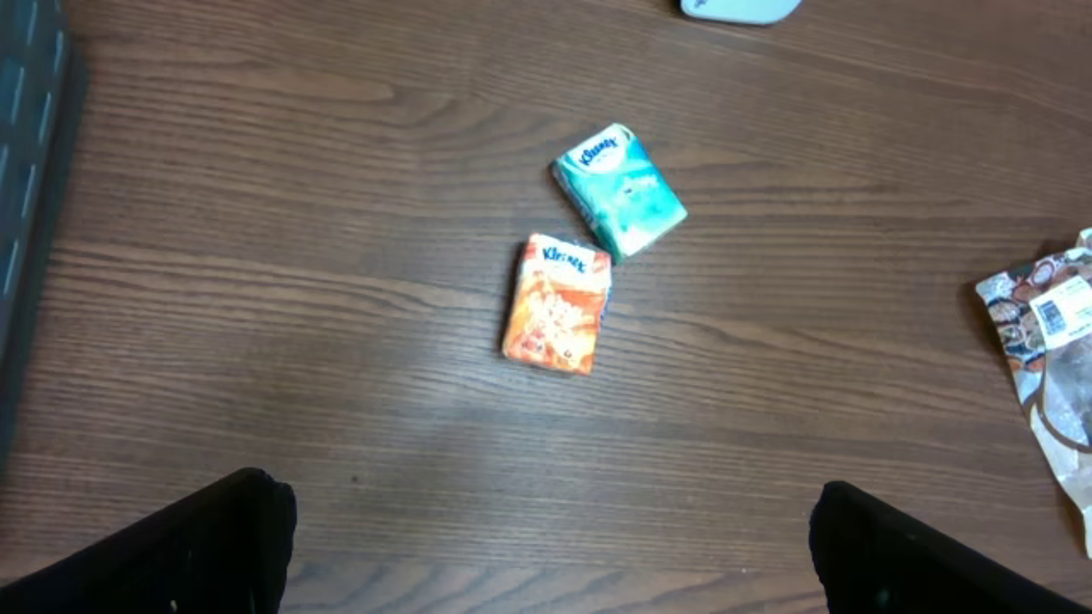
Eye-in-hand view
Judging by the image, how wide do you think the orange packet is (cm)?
about 5.3 centimeters
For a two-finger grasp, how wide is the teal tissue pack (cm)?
about 5.4 centimeters
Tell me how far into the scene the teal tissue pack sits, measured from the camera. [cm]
about 33.8 centimeters
